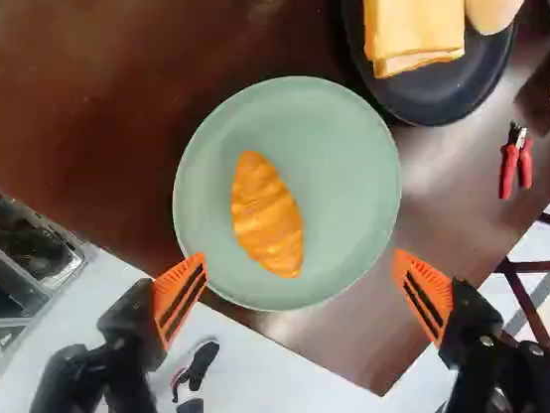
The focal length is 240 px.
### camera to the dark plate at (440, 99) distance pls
0.273 metres

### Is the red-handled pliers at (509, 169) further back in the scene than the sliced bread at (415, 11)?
Yes

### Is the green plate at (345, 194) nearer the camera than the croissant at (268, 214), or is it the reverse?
The croissant

